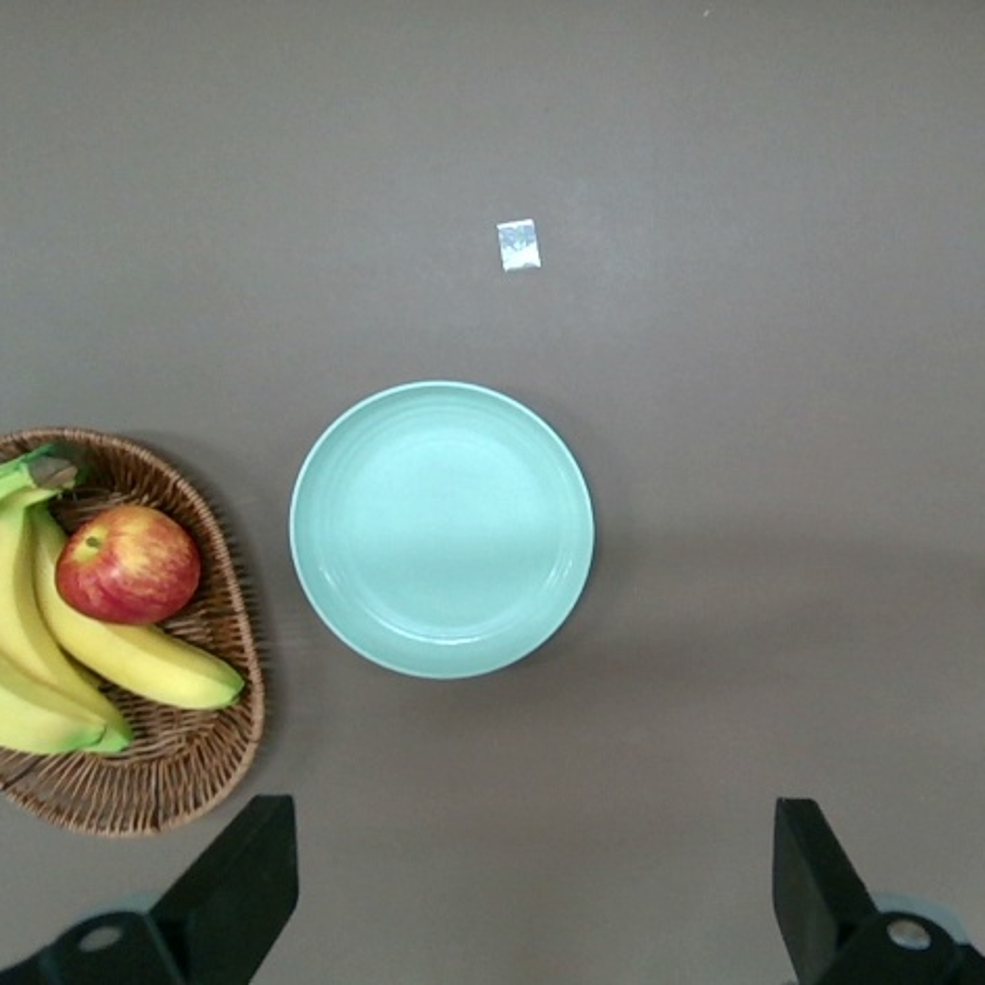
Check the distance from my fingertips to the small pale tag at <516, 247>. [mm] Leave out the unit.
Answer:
424
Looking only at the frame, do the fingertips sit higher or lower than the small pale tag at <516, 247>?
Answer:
lower
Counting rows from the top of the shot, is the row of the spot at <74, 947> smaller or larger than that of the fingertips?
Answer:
larger
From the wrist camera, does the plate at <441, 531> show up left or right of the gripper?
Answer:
left
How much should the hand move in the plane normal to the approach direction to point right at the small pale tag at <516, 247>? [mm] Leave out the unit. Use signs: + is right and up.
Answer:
-37, 199
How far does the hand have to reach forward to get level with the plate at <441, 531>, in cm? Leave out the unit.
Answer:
38.0
